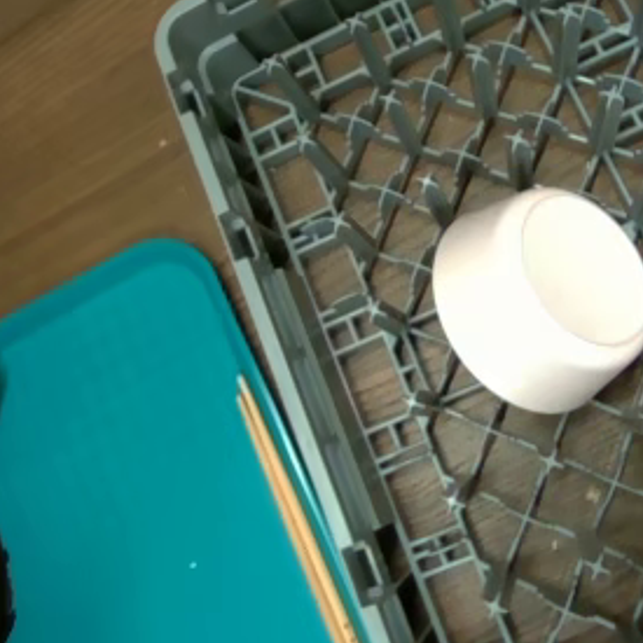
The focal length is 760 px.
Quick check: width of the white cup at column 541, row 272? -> 4.3 inches
